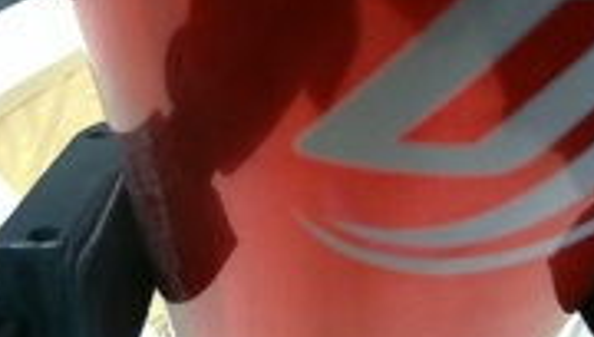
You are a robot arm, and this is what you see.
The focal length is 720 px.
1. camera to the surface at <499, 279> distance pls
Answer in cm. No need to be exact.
7
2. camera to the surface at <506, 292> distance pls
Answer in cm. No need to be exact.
7
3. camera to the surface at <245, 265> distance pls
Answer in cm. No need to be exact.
7
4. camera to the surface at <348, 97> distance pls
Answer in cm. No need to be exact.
5
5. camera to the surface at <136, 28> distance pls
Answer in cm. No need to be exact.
5
